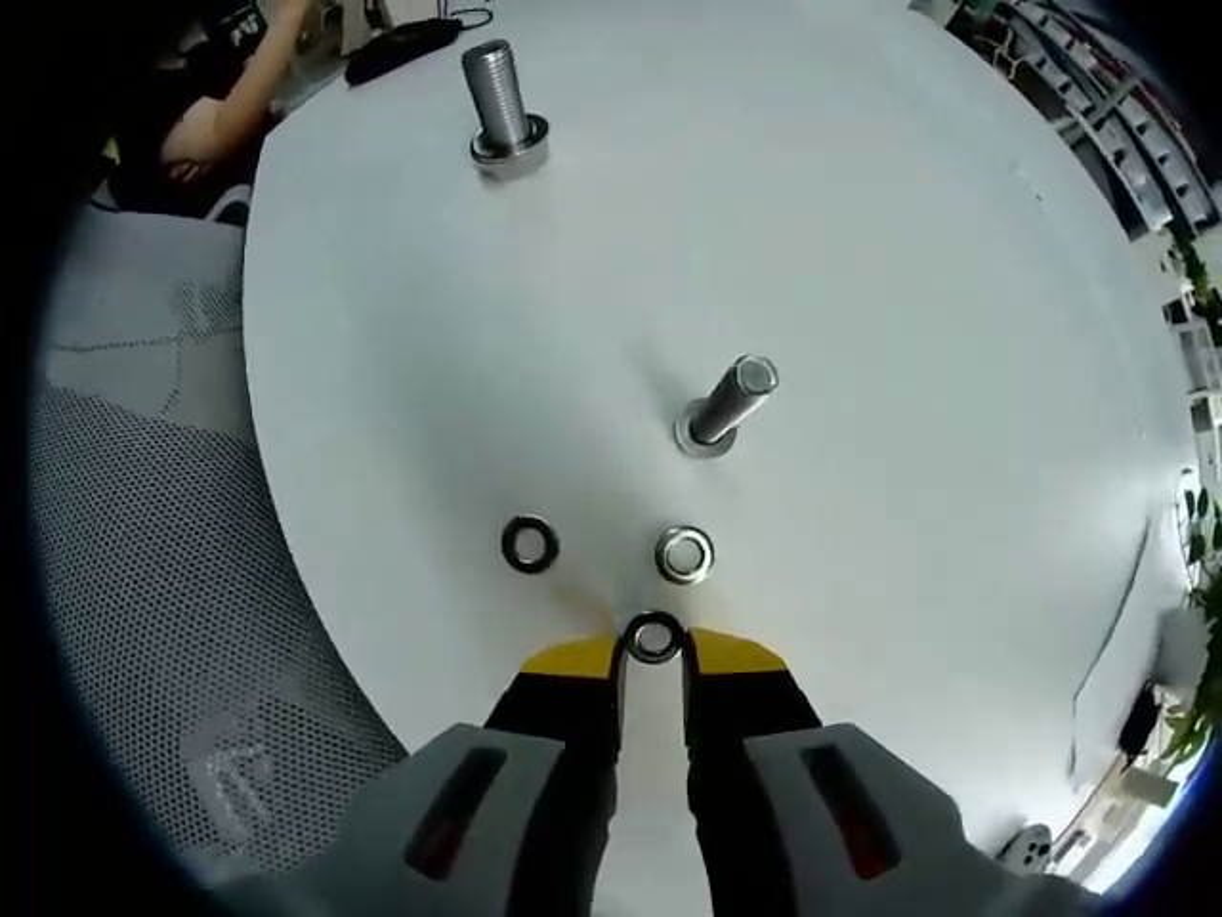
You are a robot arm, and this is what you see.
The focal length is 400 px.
Q1. Hey, how wide's the washer at (684, 535)? In cm, please. Round it.
A1. 2 centimeters

